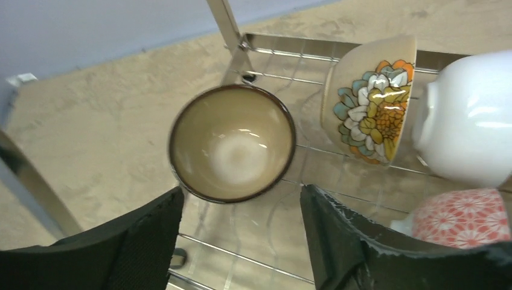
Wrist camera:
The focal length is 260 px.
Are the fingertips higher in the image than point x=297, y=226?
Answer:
yes
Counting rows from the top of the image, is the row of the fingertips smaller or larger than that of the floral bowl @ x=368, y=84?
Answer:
larger
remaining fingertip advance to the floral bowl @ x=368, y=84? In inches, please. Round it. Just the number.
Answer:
3
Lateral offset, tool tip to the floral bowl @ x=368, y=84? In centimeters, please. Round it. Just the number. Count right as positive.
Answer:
+9
